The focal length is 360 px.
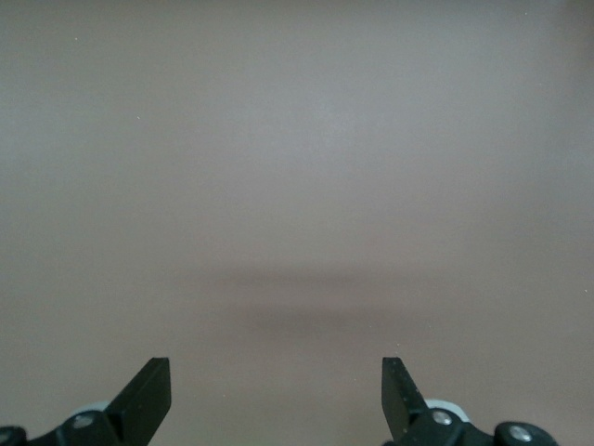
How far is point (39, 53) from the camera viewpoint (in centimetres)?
63.0

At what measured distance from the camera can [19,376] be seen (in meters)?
0.702

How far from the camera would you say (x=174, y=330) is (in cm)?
67.4

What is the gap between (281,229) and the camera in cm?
64.1

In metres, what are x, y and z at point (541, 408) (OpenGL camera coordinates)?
(0.441, -0.330, -0.650)

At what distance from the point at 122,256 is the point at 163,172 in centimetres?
17.7

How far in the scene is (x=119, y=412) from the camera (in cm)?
11.7

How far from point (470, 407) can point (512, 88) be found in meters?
0.567

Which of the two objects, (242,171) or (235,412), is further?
(235,412)

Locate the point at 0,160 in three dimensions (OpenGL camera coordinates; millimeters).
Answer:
(-549, 122, -655)

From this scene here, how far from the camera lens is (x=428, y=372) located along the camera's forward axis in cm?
65.4

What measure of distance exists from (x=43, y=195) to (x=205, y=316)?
37.4 cm

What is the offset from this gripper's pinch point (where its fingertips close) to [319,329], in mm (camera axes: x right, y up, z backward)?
(47, -125, -494)

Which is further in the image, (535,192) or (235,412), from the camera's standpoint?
(235,412)

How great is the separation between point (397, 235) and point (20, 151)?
27.49 inches

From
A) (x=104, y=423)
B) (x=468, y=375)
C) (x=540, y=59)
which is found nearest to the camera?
(x=104, y=423)

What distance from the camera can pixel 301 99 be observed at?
0.614m

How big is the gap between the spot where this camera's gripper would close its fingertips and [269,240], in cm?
48.4

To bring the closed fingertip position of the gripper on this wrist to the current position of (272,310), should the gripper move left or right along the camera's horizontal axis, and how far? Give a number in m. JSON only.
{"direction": "left", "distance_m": 0.040}

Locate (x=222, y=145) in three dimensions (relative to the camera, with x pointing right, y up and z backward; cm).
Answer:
(-13.6, 14.3, -63.0)

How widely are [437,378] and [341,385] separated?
0.177 m

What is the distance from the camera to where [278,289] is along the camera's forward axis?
0.654m

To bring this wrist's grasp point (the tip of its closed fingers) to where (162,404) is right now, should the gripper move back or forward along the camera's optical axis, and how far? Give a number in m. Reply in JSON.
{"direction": "back", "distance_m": 0.022}

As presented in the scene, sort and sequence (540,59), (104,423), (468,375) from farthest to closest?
1. (468,375)
2. (540,59)
3. (104,423)

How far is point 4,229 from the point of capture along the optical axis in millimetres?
670

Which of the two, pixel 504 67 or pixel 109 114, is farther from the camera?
pixel 109 114

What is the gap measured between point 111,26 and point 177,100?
0.558 feet
